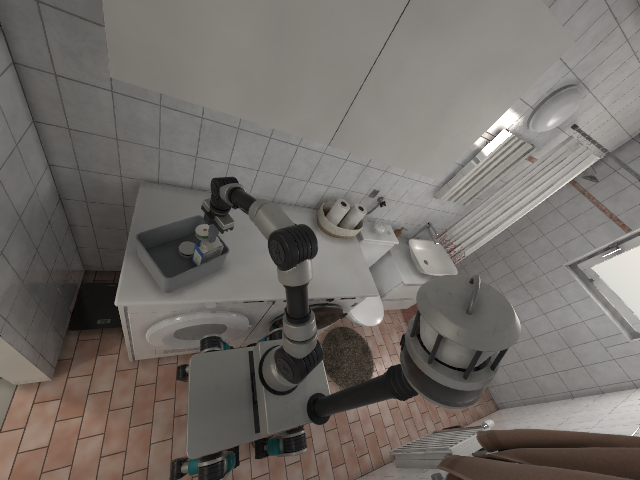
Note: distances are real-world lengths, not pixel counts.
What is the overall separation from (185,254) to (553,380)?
119.49 inches

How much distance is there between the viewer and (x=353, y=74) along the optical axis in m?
0.717

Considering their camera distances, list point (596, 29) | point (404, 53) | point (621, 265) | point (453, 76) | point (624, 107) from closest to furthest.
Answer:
point (404, 53) < point (453, 76) < point (596, 29) < point (624, 107) < point (621, 265)

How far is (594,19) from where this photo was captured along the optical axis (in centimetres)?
112.3

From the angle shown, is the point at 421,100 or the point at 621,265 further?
the point at 621,265

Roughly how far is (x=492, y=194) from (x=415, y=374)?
2.105 metres

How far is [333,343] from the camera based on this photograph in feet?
7.006

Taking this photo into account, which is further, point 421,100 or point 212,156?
point 212,156

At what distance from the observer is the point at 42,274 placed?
3.618ft

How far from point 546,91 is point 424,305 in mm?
1702

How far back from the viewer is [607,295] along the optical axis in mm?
2009

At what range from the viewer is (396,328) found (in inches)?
100.75

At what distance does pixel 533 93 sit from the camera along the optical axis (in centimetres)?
136.8

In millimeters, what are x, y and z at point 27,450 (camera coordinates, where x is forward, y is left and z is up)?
(1142, 1308, -941)

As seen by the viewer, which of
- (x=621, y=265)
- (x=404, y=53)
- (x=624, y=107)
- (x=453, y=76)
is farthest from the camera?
(x=621, y=265)

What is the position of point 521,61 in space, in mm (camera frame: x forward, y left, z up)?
(808, -638, 565)

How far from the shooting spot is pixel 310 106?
0.762 metres

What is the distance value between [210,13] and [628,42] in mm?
1955

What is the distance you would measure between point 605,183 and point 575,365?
1.486 m

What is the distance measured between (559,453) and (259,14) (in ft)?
5.375

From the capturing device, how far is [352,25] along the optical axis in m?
0.624

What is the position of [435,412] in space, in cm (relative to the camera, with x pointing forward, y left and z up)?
(218.9, -99.0, -147.9)

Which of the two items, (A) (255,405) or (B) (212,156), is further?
(B) (212,156)
